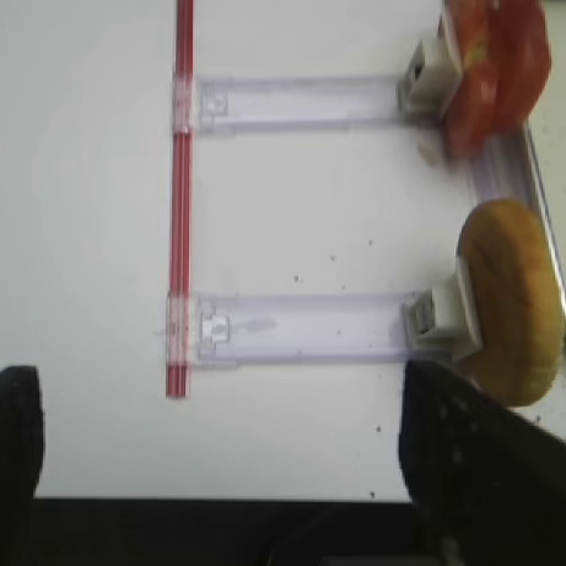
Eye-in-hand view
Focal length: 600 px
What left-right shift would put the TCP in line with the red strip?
Best guess: 1.8 centimeters left.
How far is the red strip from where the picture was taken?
It's about 37.9 centimeters away.
